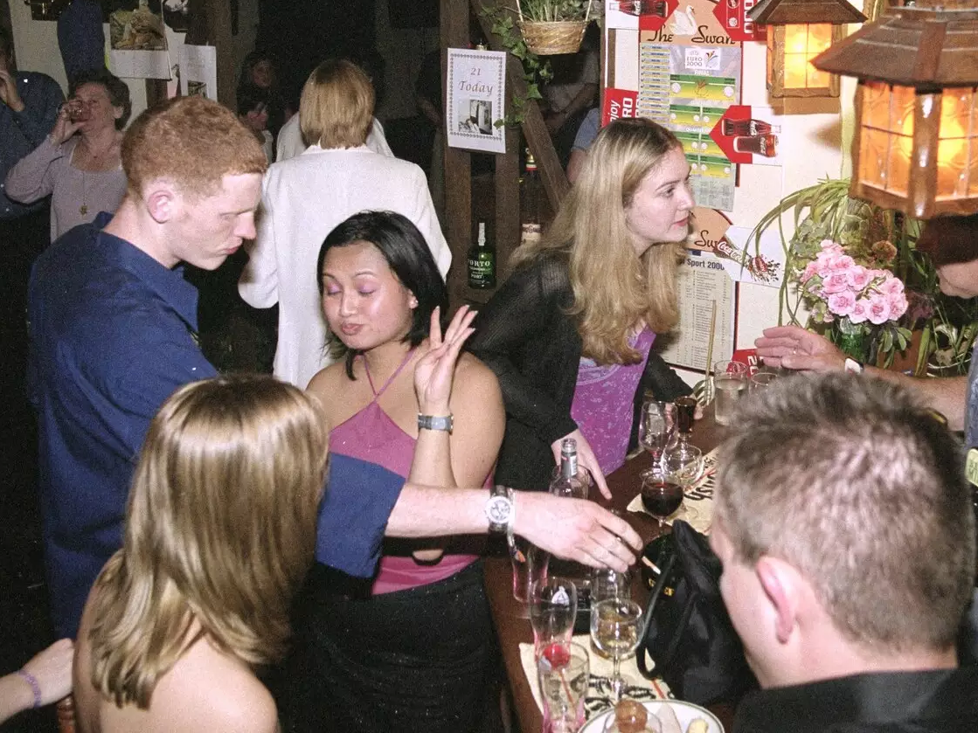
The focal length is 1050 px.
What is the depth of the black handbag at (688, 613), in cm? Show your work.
Endpoints: (678, 520), (734, 705)
Actual span ≈ 36.4 cm
Apparent span = √((734 - 678)² + (705 - 520)²) = 193 px
Distance = focal length · actual span / apparent span = 1050 · 36.4 / 193 = 198.0 cm
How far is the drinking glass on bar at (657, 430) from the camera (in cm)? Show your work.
Endpoints: (660, 401), (653, 459)
Actual span ≈ 15.8 cm
Apparent span = √((660 - 653)² + (459 - 401)²) = 58 px
Distance = focal length · actual span / apparent span = 1050 · 15.8 / 58 = 286.0 cm
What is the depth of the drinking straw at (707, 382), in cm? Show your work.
Endpoints: (711, 301), (706, 405)
Actual span ≈ 36.0 cm
Apparent span = √((711 - 706)² + (405 - 301)²) = 104 px
Distance = focal length · actual span / apparent span = 1050 · 36.0 / 104 = 363.5 cm
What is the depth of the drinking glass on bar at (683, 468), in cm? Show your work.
Endpoints: (685, 441), (685, 492)
Actual span ≈ 14.0 cm
Apparent span = 492 - 441 = 51 px
Distance = focal length · actual span / apparent span = 1050 · 14.0 / 51 = 288.2 cm
